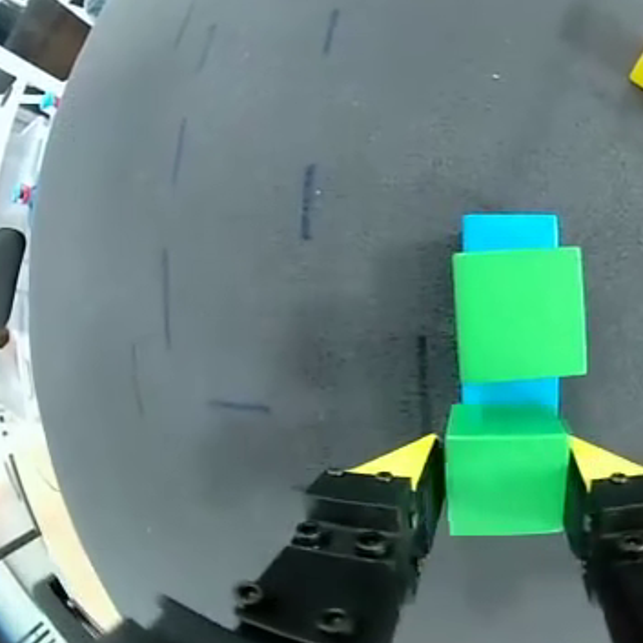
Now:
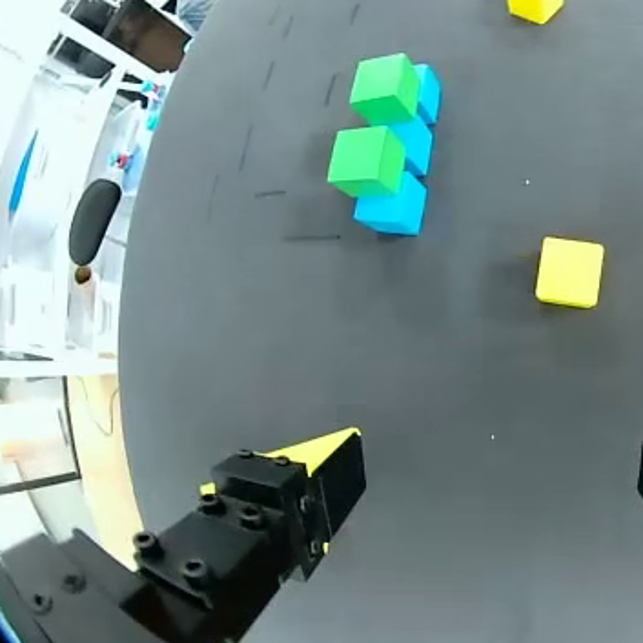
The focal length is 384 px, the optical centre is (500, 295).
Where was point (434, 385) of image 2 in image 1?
[560, 613]
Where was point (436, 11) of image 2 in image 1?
[494, 45]
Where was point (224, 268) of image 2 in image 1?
[201, 495]
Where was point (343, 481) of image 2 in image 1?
on the gripper
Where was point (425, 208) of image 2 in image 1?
hidden
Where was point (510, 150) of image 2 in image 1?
out of view
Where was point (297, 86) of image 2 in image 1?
[238, 176]
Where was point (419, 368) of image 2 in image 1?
[543, 605]
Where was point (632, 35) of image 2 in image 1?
out of view
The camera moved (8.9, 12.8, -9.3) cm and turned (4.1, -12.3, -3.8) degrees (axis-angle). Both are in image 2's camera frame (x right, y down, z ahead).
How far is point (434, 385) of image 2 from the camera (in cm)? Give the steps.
Match in image 1: (560, 613)
Lens distortion: too large to triangulate
Depth by eye ≈ 22.0 cm
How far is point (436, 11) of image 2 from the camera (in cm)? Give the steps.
Match in image 1: (494, 45)
Lens distortion: too large to triangulate
Depth by eye ≈ 24.5 cm
